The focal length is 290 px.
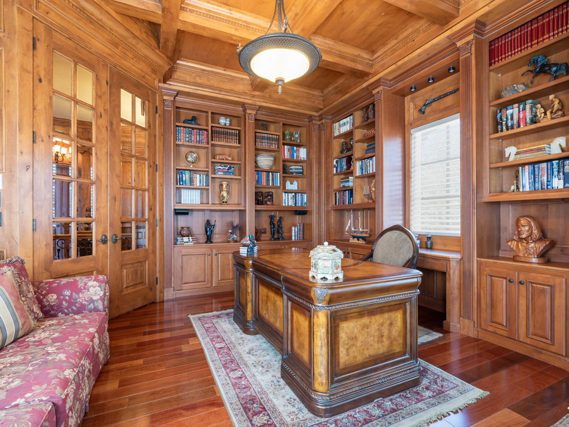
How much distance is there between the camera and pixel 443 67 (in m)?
3.33

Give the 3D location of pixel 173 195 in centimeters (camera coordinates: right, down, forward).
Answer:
(-166, -27, 427)

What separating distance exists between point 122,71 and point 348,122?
3.33 m

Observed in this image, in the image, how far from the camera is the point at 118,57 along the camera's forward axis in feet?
11.2

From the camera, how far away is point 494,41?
2.92 metres

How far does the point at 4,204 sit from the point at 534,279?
4.44m

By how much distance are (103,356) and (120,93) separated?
9.60ft

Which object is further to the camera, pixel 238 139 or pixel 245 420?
pixel 238 139

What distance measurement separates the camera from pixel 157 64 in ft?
12.7

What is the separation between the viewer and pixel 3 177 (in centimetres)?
234

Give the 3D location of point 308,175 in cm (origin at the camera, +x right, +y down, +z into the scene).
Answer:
(45, -70, 540)

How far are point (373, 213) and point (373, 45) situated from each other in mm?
2357

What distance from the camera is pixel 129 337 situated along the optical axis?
9.09 ft

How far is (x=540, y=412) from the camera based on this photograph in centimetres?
174

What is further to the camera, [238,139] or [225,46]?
[238,139]

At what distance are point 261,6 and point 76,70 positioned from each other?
2.05 m

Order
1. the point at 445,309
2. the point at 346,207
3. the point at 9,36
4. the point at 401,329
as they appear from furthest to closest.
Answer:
the point at 346,207 > the point at 445,309 > the point at 9,36 > the point at 401,329

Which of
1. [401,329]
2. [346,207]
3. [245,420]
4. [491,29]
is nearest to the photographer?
[245,420]

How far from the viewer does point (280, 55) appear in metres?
2.08

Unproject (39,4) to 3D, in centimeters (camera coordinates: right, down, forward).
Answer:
(-220, -187, 252)

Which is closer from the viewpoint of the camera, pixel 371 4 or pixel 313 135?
pixel 371 4

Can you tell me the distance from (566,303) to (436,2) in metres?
2.83

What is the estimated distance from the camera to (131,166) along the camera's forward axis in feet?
11.8
